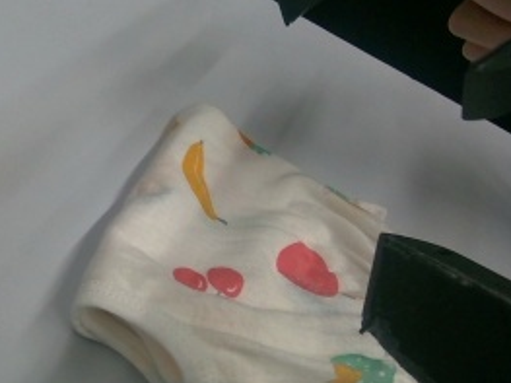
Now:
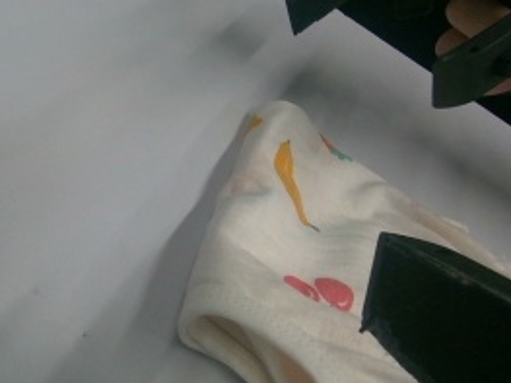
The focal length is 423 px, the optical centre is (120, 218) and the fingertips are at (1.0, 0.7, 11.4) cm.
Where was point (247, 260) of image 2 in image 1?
[133, 256]
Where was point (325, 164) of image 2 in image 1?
[242, 160]
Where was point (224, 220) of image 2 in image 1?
[118, 221]
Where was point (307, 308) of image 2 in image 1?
[183, 295]
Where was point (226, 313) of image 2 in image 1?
[101, 305]
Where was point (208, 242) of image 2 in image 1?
[103, 241]
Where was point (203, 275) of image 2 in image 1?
[91, 271]
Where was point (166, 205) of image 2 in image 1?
[79, 210]
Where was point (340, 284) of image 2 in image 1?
[233, 272]
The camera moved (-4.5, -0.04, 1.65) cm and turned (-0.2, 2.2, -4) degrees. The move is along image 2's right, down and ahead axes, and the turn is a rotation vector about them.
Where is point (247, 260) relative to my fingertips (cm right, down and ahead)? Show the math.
Same point in image 1: (133, 256)
Lens distortion: small
Corrected for the turn = (133, 256) rotated by (0.2, -2.2, 4) degrees = (114, 255)
Shift in x = 114 - 247 = -133 px
Pixels from centre = 114 - 120 = -6 px
Depth = (focal length × move right - pixels from centre × move ahead) / shift = (423 × (-4.5) - (-6) × 1.65) / (-133) = (-1903.5 - (-9.9)) / (-133) = -1893.6 / (-133) = 14.2 cm
Right of the camera = (x - centre x) × depth / focal length = (247 - 120) × 14.2 / 423 = 4.3 cm
Down from the camera = (y - centre y) × depth / focal length = (260 - 218) × 14.2 / 423 = 1.4 cm
From the fingertips = (right, down, depth) - fingertips = (4.3, 1.4, 14.2) - (1.0, 0.7, 11.4) = (3.3, 0.7, 2.8) cm
Between the fingers? no
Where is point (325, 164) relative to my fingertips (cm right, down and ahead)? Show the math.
Same point in image 1: (242, 160)
Lens distortion: small
Corrected for the turn = (242, 160) rotated by (0.2, -2.2, 4) degrees = (228, 167)
Shift in x = 228 - 325 = -97 px
Pixels from centre = 228 - 120 = 108 px
Depth = (focal length × move right - pixels from centre × move ahead) / shift = (423 × (-4.5) - 108 × 1.65) / (-97) = (-1903.5 - 178.2) / (-97) = -2081.7 / (-97) = 21.5 cm
Right of the camera = (x - centre x) × depth / focal length = (325 - 120) × 21.5 / 423 = 10.4 cm
Down from the camera = (y - centre y) × depth / focal length = (164 - 218) × 21.5 / 423 = -2.7 cm
From the fingertips = (right, down, depth) - fingertips = (10.4, -2.7, 21.5) - (1.0, 0.7, 11.4) = (9.4, -3.4, 10.1) cm
Between the fingers? no
